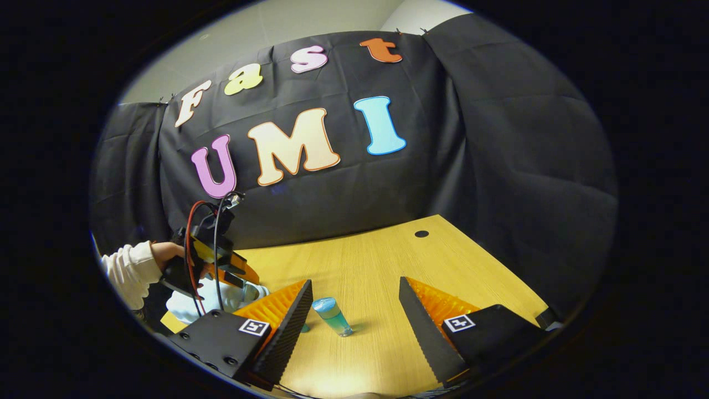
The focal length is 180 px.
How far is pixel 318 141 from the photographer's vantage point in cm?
68.7

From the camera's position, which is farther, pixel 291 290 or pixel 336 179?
pixel 336 179

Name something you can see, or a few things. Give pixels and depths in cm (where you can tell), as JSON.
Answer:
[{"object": "suitcase", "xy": [227, 299]}, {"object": "white sleeve", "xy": [130, 269]}, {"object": "small teal bottle", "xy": [332, 316], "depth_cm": 23.5}]

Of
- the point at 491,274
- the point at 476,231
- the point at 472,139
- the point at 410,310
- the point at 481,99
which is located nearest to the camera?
the point at 410,310

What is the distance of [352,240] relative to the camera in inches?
28.68

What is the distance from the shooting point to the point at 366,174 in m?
0.713

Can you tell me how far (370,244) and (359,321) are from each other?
365 millimetres

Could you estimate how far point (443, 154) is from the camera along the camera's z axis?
0.693m

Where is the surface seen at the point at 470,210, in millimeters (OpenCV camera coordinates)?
(588, 29, 754)

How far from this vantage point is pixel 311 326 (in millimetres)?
320

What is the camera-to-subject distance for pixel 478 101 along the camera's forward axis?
20.16 inches

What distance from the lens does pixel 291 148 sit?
0.688 m

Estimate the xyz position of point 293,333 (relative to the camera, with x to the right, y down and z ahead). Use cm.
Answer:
(-3.8, 9.2, 7.9)

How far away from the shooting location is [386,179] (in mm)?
718

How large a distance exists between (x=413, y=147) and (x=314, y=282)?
69.4 centimetres

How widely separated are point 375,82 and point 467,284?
931mm

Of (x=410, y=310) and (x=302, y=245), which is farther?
(x=302, y=245)

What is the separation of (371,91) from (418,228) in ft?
2.331
